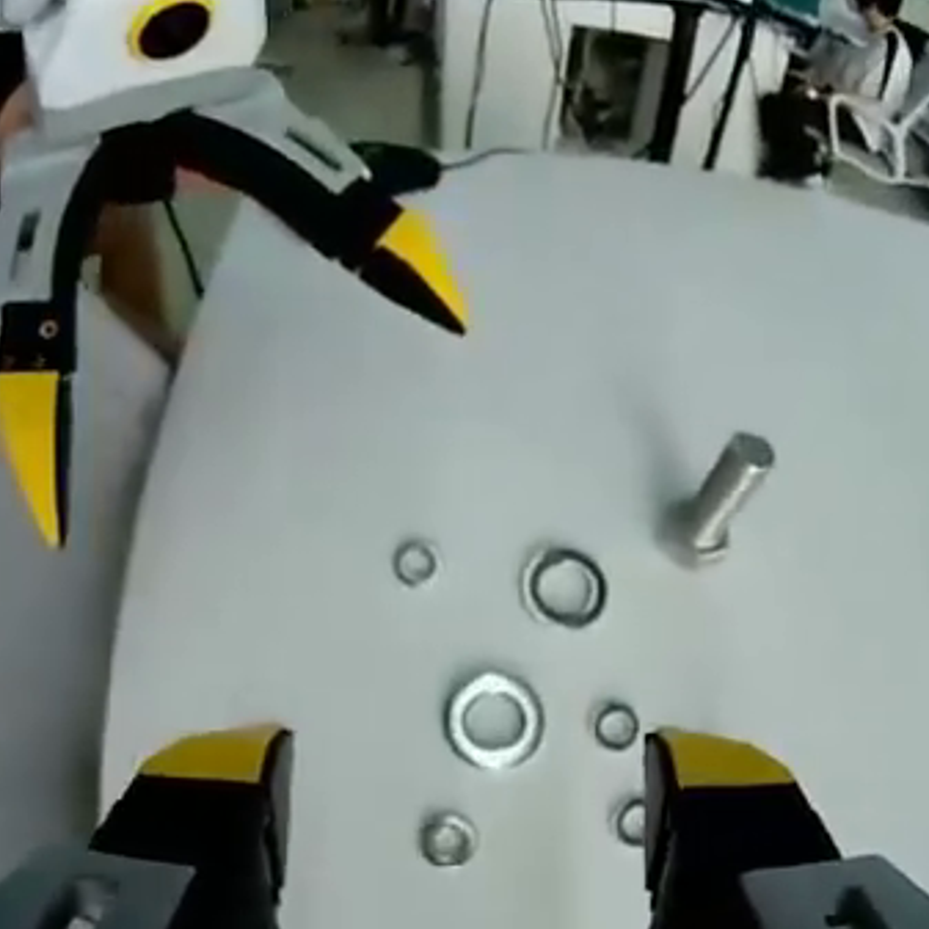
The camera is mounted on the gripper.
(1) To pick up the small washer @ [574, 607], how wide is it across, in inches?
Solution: Just about 1.4 in.
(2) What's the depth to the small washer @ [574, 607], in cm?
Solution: 22.4 cm from the camera.
